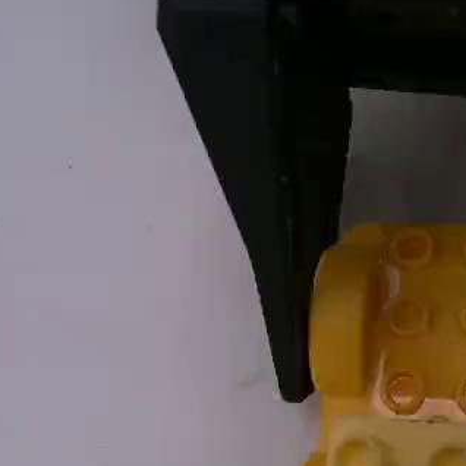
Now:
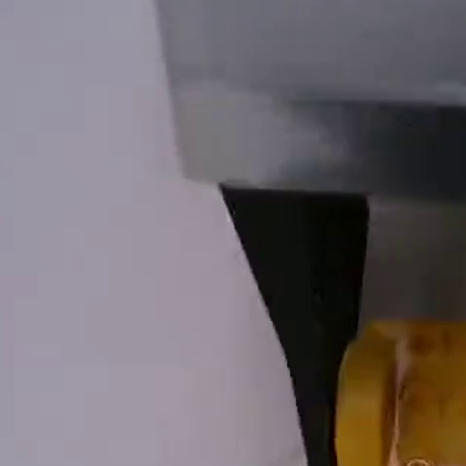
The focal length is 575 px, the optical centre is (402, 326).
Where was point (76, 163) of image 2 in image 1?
[27, 55]
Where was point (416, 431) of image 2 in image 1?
[406, 344]
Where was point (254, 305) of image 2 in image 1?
[228, 214]
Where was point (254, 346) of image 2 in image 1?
[228, 259]
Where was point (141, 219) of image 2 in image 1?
[101, 119]
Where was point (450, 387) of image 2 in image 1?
[444, 296]
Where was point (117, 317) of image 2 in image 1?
[77, 227]
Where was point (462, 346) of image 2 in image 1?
[458, 251]
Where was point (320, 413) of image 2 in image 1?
[297, 324]
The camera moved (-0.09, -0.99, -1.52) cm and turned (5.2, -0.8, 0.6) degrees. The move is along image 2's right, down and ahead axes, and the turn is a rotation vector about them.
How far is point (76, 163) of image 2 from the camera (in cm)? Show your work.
In image 1: (27, 55)
Lens distortion: too large to triangulate
Depth by eye ≈ 20.7 cm
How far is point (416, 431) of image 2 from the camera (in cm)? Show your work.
In image 1: (406, 344)
Lens distortion: small
Corrected for the turn = (406, 344) rotated by (-5.2, 0.8, -0.6) degrees = (415, 396)
Parallax in y = 396 - 431 = -35 px
Pixels from centre = 396 - 326 = 70 px
Depth = (focal length * move down - pixels from centre * move ahead) / parallax = (575 * (-0.99) - 70 * (-1.52)) / (-35) = (-569.25 - (-106.4)) / (-35) = -462.85 / (-35) = 13.2 cm
